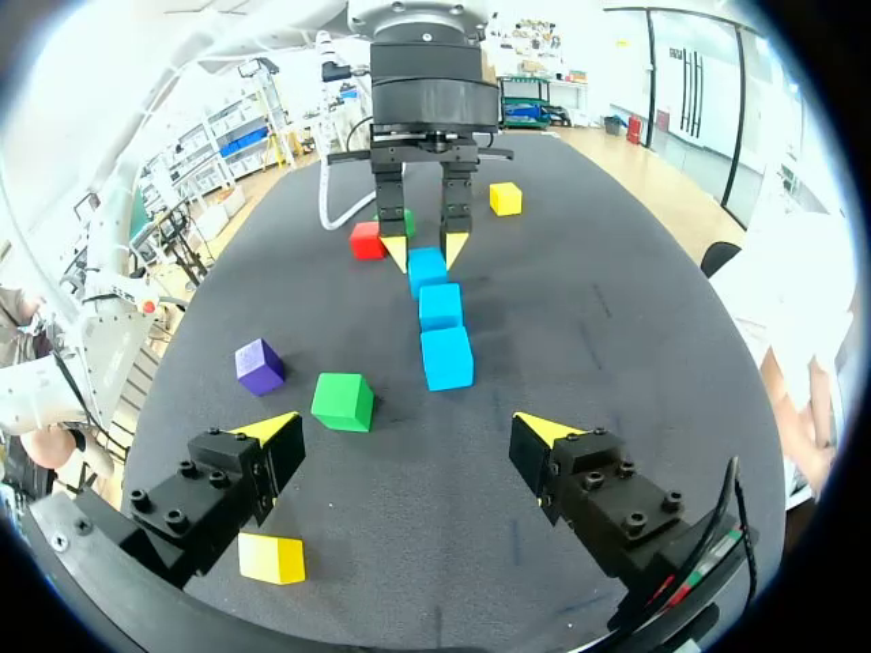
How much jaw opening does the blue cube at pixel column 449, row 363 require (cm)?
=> 2.9 centimetres
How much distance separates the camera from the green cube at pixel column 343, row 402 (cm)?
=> 16.4 centimetres
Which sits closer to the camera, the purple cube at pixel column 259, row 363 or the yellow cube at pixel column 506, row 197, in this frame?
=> The purple cube
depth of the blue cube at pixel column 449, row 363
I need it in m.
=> 0.172 metres
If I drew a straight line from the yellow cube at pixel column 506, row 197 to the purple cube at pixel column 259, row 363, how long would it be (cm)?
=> 30.2 centimetres
